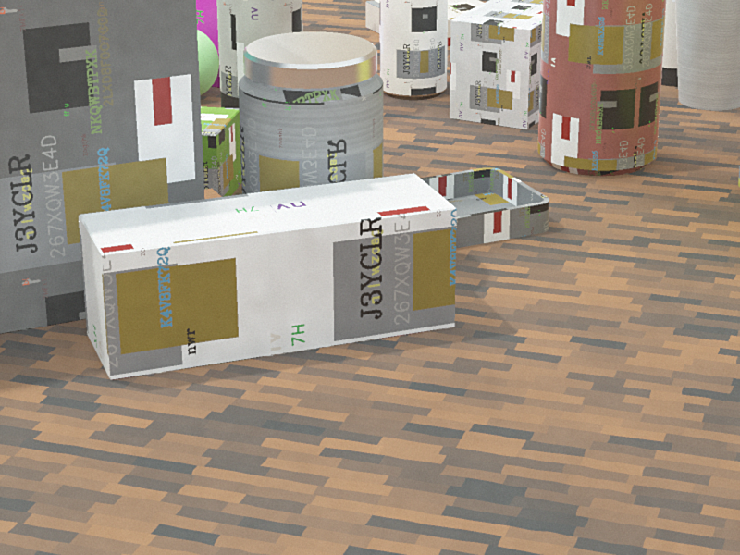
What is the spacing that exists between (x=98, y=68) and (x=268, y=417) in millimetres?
211

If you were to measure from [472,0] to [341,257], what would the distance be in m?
0.70

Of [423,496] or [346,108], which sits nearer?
[423,496]

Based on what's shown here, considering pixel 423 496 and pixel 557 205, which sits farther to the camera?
pixel 557 205

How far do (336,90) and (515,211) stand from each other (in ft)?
0.57

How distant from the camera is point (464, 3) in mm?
1528

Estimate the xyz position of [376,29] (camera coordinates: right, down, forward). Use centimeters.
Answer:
(0.6, -22.3, 152.7)

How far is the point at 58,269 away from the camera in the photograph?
0.92 m

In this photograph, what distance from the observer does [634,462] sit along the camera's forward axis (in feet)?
2.58

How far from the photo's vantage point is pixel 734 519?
0.74 metres

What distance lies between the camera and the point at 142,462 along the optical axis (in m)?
0.79

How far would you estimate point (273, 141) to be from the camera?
0.93 metres

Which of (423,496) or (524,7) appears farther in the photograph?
(524,7)

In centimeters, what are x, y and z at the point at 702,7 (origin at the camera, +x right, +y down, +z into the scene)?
(24.9, -20.2, 126.9)

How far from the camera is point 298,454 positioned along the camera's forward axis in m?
0.79

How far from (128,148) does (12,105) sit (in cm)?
6.8

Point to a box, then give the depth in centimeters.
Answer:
(266,273), 87.6 centimeters

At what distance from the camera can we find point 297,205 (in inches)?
35.58
